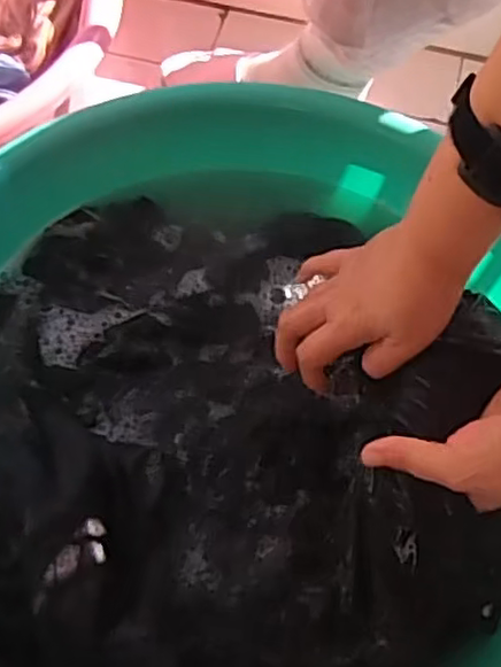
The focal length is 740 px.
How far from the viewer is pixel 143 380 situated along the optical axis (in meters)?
0.563

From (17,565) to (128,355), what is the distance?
6.55 inches

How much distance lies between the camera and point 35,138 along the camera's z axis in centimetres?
56.9

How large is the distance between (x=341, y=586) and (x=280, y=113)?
14.50 inches

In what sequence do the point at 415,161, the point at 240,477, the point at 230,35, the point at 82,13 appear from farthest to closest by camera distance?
1. the point at 230,35
2. the point at 82,13
3. the point at 415,161
4. the point at 240,477

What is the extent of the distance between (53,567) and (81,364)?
0.164 metres

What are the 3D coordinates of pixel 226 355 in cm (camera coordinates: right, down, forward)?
(-1.8, 1.6, 57.6)

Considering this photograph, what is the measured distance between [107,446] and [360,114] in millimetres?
326

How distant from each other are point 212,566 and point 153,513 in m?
0.053

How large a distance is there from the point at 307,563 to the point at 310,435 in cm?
9.0

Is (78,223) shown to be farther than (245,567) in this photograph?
Yes

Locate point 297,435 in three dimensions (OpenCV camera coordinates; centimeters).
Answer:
(3.5, 7.4, 54.7)

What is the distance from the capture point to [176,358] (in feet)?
1.878

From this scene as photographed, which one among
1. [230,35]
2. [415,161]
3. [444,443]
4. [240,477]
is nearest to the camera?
[444,443]

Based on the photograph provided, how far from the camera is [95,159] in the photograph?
1.979 feet

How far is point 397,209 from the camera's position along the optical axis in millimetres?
635

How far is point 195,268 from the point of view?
1.993ft

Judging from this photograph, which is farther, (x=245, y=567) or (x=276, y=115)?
(x=276, y=115)

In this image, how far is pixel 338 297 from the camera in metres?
0.477

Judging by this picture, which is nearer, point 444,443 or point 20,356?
point 444,443

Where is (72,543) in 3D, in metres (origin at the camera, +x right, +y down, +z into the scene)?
(-0.107, 0.126, 0.460)

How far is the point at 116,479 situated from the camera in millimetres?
509

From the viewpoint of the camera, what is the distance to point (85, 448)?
52.7 centimetres
